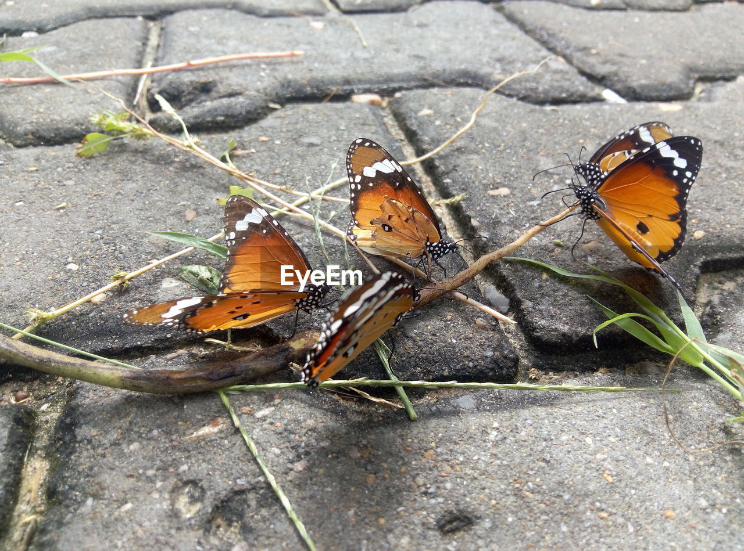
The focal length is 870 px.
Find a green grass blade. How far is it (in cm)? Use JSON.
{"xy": [600, 277], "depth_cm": 25.2}
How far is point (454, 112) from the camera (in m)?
0.330
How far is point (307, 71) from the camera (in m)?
0.354
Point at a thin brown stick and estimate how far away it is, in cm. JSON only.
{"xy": [106, 288], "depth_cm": 24.7}
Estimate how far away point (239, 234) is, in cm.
24.5
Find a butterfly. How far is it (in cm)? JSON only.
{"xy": [244, 278], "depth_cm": 24.7}
